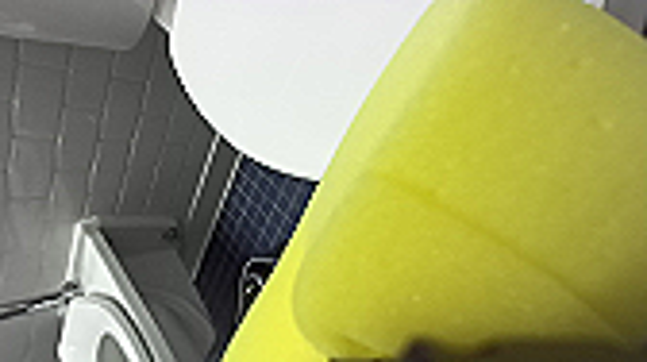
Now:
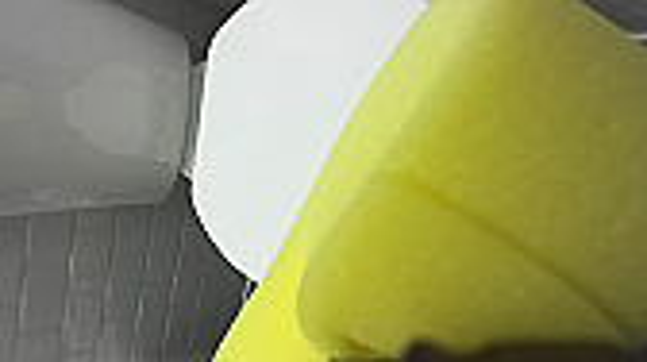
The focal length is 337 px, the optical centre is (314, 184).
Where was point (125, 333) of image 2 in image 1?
[79, 187]
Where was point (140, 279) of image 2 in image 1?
[96, 135]
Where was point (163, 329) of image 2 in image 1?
[120, 189]
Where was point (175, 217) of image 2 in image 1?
[140, 70]
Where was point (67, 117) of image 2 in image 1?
out of view
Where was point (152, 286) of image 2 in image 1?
[109, 145]
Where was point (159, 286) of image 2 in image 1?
[117, 146]
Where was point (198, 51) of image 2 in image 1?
out of view
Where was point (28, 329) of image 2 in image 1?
out of view
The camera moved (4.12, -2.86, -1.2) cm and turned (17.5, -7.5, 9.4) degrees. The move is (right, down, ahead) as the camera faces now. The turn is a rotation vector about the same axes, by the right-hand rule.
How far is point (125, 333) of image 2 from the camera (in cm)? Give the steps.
Same point in image 1: (79, 187)
Lens distortion: small
Without the rotation = (79, 187) rotated by (-17.5, 7.5, -9.4) degrees = (139, 324)
Parallax in x = 139 - 125 = 14 px
Pixels from centre = 139 - 314 = -175 px
Depth = (focal length * move right - pixels from centre * move ahead) / parallax = (337 * 4.12 - (-175) * (-1.2)) / 14 = (1388.44 - 210) / 14 = 1178.44 / 14 = 84.2 cm
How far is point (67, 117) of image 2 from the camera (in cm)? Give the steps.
Same point in image 1: out of view, so can't triangulate
Depth ~ 50.7 cm
